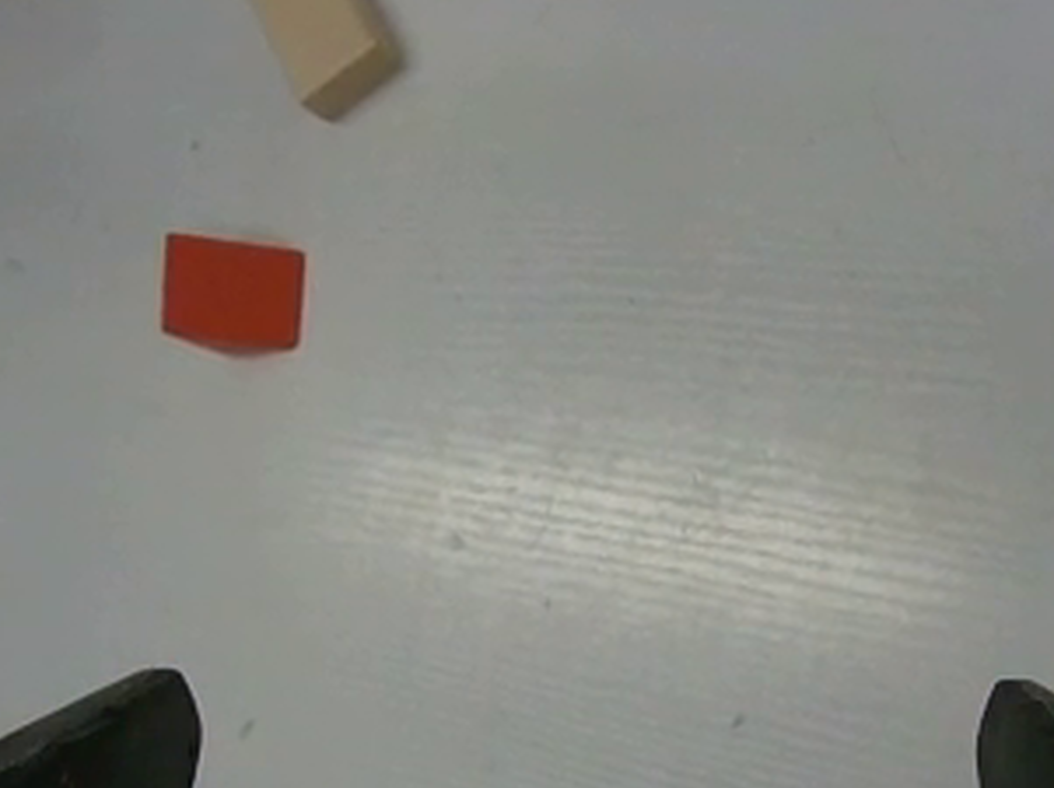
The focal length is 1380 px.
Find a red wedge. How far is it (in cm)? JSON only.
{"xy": [236, 292], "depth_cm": 38.9}
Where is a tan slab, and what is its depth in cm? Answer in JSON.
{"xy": [316, 8], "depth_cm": 38.8}
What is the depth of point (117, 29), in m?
0.436
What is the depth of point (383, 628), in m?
0.377
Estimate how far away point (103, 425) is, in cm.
42.0
